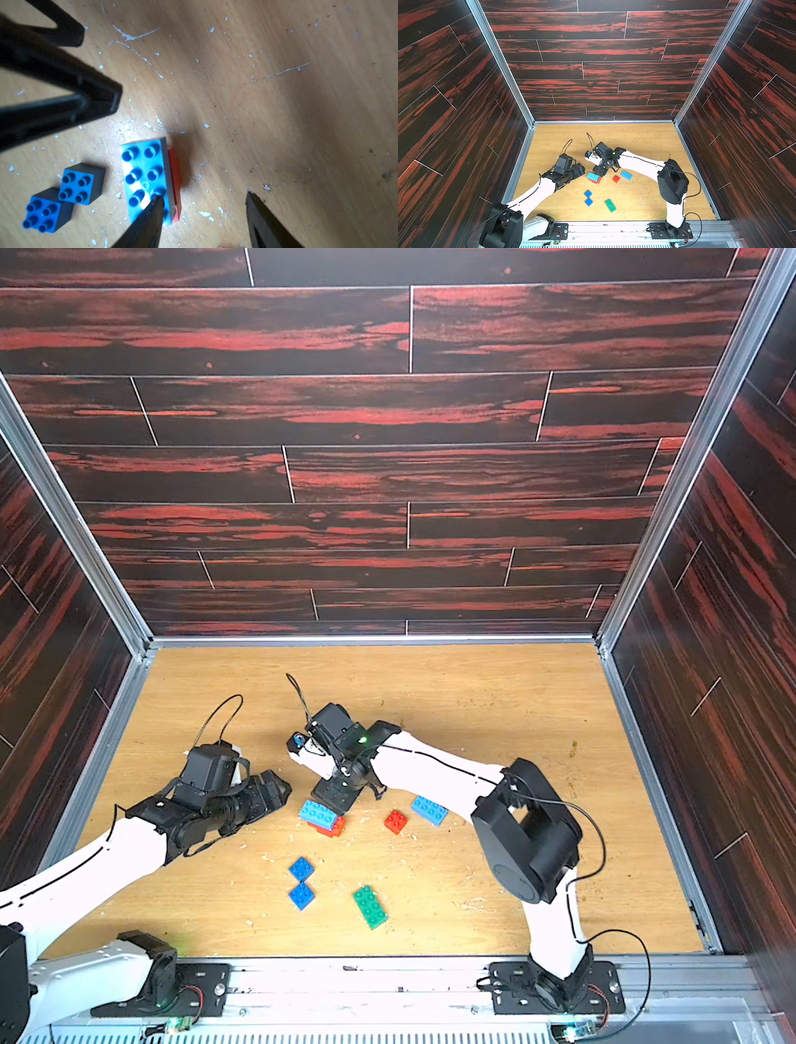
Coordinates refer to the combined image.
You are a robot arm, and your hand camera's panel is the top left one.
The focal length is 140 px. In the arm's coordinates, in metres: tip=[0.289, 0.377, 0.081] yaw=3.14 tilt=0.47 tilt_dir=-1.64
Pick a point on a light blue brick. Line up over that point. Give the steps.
Light blue brick: at (144, 172)
Where the gripper would land: (199, 169)
Gap right in the image ≈ -0.046 m
Gap up in the image ≈ 0.014 m (measured parallel to the ground, though from here the point appears below the landing spot)
Image right, in the arm's axes = (cos(yaw), sin(yaw)) = (cos(3.14), sin(3.14)) = (-1.000, 0.002)
Image up, in the arm's axes = (-sin(yaw), cos(yaw)) = (-0.002, -1.000)
Move = gap right × image right + gap up × image up = -0.046 × (-1.000, 0.002) + 0.014 × (-0.002, -1.000) = (0.046, -0.014) m
New position = tip + move = (0.289, 0.377) + (0.046, -0.014) = (0.335, 0.363) m
Distance to move = √(0.046² + (-0.014)²) = 0.048 m
Lined up already (within 0.02 m)? 0.048 ≥ 0.02, so no
